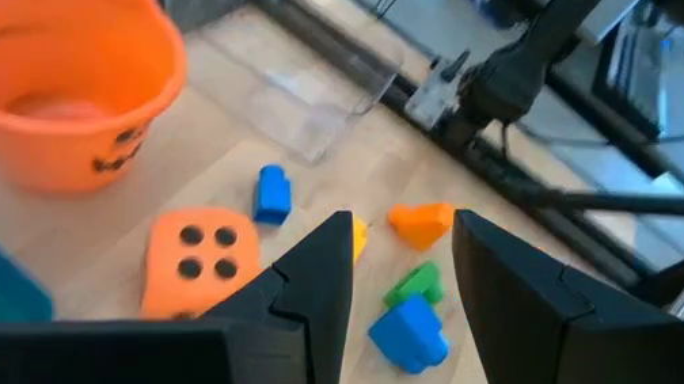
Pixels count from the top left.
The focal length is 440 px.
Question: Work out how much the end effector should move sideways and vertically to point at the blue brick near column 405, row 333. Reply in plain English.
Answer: The offset is 3.0 centimeters right and 22.9 centimeters down.

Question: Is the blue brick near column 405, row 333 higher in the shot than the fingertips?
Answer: No.

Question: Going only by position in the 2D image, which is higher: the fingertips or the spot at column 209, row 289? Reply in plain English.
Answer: The fingertips are higher in the 2D image.

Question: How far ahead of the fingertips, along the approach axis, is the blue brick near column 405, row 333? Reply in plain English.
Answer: 21.1 centimeters or so.

